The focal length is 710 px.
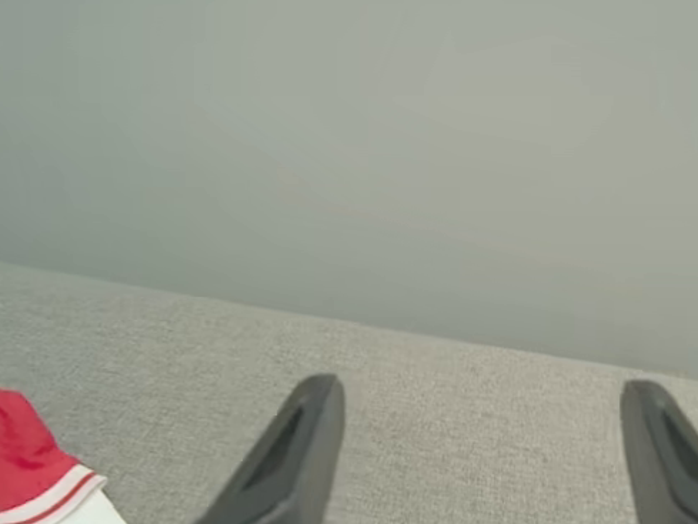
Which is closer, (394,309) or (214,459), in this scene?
(214,459)

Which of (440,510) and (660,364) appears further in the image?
(660,364)

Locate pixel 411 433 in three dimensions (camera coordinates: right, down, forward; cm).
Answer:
(3.0, 8.4, 33.6)

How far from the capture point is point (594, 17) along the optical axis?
47.6cm

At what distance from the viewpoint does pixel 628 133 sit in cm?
50.4

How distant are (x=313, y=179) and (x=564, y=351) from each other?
0.866 ft

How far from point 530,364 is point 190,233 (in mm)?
365

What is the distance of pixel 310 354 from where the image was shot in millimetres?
400

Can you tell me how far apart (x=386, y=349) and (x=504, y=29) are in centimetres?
24.7

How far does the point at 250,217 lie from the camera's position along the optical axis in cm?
63.8

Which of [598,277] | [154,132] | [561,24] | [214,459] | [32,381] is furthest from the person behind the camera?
[154,132]

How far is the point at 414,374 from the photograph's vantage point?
0.39 meters

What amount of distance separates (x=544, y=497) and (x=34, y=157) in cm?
56.1

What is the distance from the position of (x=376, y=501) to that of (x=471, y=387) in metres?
0.11

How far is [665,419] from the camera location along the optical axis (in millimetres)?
89

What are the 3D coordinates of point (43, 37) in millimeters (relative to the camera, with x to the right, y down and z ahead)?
(-241, -178, 618)

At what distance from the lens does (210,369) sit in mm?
376

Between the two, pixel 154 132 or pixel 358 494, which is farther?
pixel 154 132

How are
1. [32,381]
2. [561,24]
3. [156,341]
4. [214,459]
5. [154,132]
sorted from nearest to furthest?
[214,459] → [32,381] → [156,341] → [561,24] → [154,132]

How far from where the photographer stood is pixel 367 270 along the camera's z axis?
626mm

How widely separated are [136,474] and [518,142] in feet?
1.20

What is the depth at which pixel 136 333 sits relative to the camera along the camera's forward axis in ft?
1.33

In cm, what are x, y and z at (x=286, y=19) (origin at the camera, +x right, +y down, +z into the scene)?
(-4.4, -17.7, 54.6)
